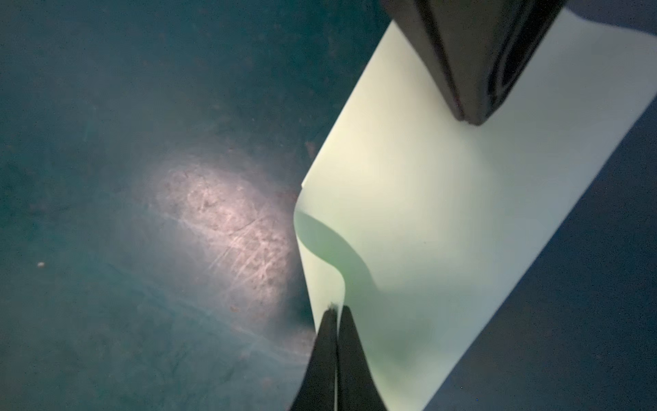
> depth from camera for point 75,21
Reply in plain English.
The z-distance from the camera to point 75,21 is 0.096 m.
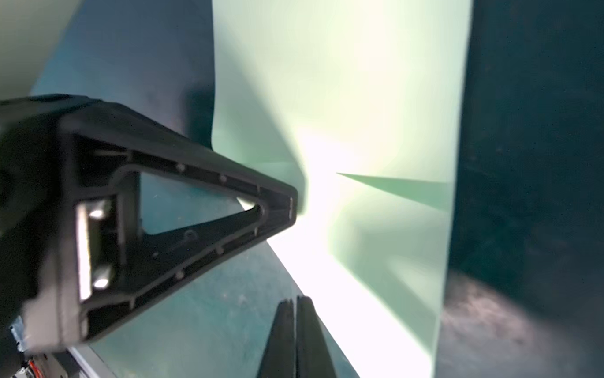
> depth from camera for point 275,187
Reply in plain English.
The z-distance from the camera to point 275,187 is 0.111 m.
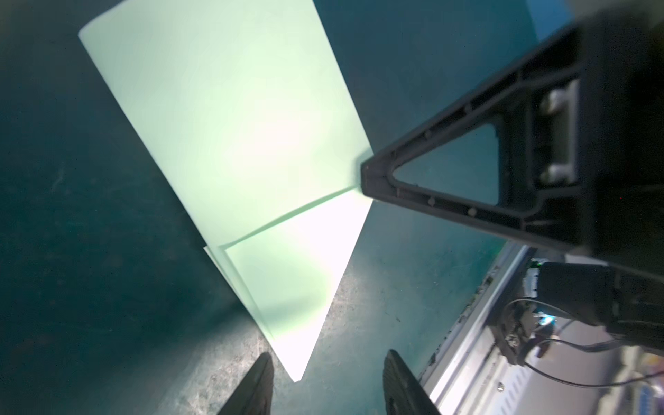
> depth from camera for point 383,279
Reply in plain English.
The z-distance from the camera to point 383,279 is 0.196 m.
